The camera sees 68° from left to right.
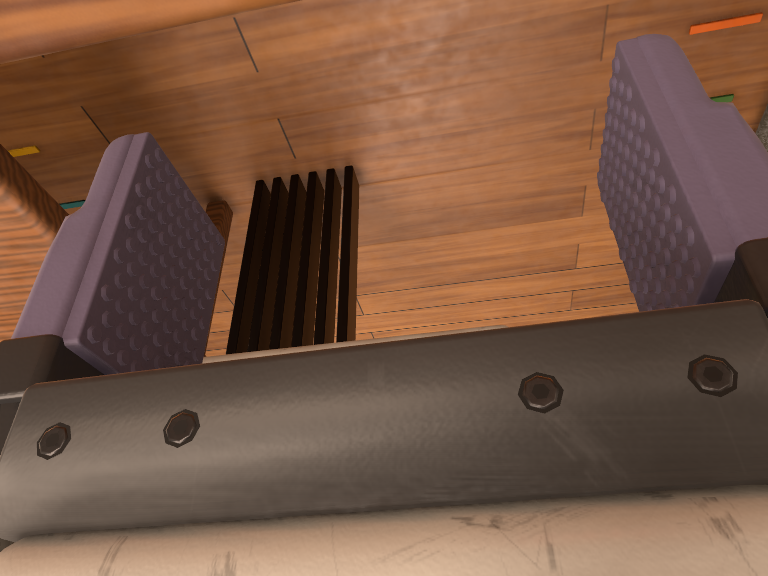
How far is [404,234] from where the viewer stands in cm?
173.0

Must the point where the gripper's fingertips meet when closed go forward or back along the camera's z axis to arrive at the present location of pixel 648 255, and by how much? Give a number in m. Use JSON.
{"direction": "back", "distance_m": 0.027}

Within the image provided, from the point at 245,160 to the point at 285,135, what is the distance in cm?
14.2

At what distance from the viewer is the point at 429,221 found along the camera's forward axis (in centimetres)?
168.2

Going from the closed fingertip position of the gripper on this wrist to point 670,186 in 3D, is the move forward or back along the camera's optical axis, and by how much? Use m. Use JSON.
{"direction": "back", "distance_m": 0.042}

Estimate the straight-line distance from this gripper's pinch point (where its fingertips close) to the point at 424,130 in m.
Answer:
1.333

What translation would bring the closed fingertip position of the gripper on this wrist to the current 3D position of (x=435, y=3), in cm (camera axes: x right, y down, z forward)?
(10.4, -54.8, 101.7)

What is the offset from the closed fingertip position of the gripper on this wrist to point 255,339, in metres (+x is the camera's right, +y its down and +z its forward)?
(-0.282, 0.142, 1.107)

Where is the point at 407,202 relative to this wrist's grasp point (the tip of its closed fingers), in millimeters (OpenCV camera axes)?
(67, -215, 1487)

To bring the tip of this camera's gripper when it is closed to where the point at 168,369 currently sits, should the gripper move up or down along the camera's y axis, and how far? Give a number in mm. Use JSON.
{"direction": "down", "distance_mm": 40}

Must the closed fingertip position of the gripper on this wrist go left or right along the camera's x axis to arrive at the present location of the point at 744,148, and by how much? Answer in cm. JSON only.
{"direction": "right", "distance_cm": 5.3}

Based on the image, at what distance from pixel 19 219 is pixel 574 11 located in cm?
109.6

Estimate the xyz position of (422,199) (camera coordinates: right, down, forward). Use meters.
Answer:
(0.110, -0.252, 1.606)

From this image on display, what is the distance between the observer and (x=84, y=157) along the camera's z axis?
147.0cm

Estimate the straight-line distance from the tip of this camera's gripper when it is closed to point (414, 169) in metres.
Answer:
1.416

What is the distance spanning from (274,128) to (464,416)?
1.424m

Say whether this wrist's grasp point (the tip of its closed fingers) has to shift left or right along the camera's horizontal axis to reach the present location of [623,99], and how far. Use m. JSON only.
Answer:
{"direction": "right", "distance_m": 0.044}

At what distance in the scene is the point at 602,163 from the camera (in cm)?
12.6

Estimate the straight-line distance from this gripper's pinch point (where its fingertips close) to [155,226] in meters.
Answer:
0.052

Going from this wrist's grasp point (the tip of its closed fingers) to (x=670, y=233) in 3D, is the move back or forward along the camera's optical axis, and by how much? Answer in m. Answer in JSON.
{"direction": "back", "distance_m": 0.039}
